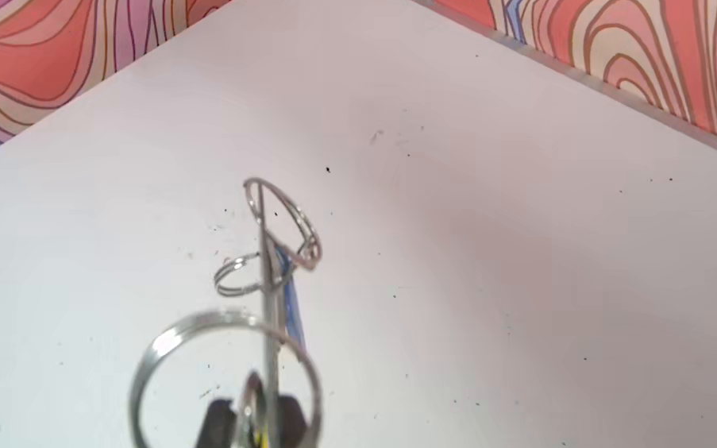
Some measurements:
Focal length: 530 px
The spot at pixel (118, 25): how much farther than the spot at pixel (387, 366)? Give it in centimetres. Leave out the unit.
18.6

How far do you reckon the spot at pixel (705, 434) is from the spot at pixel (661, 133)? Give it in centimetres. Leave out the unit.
27.0

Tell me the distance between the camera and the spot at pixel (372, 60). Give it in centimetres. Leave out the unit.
64.6

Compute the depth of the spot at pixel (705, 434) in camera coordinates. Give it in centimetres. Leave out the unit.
44.9

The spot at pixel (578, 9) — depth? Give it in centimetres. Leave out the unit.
62.6

